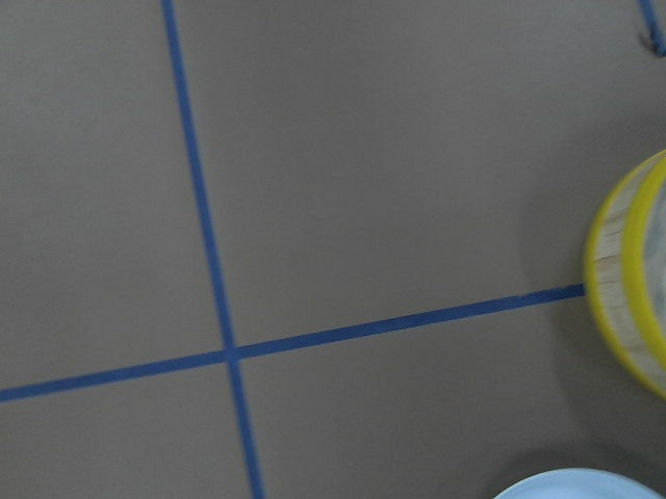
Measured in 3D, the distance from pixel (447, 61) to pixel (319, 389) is 28 cm.
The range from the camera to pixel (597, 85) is 39 cm.
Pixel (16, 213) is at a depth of 40 cm.
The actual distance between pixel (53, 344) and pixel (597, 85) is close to 49 cm.
